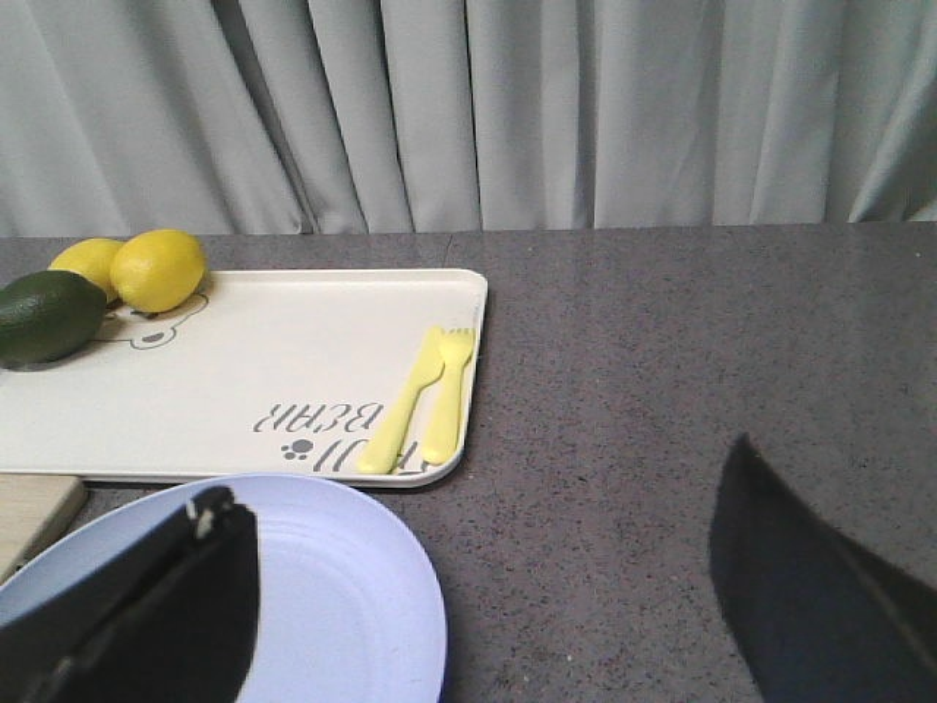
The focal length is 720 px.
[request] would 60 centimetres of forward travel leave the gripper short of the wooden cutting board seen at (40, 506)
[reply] no
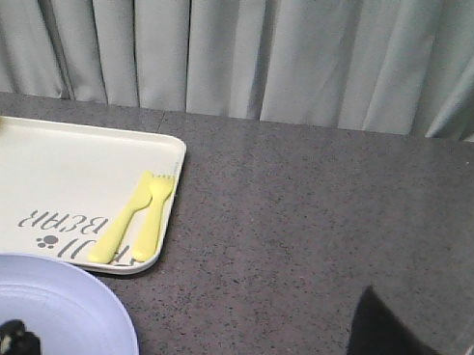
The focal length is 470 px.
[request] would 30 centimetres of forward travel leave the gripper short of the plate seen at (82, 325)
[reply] no
